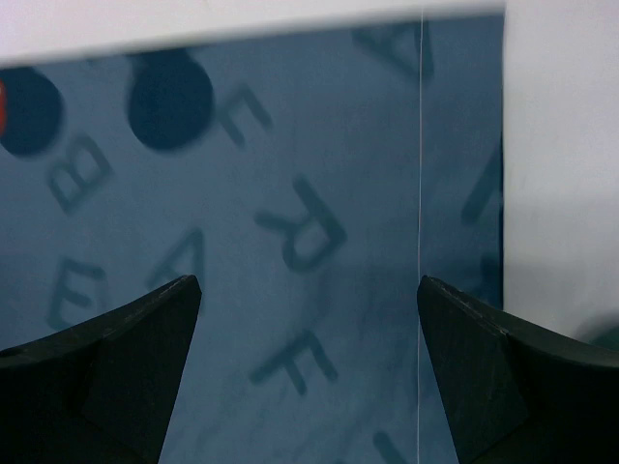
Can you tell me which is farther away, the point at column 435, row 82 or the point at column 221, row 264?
The point at column 221, row 264
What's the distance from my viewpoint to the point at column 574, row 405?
6.0 centimeters
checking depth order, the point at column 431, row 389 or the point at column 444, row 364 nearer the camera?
The point at column 444, row 364
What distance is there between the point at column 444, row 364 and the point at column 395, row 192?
13.7 centimeters
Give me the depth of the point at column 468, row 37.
22.7 centimeters
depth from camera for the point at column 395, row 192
23.8 centimeters
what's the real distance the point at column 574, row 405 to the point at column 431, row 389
18.3 centimeters
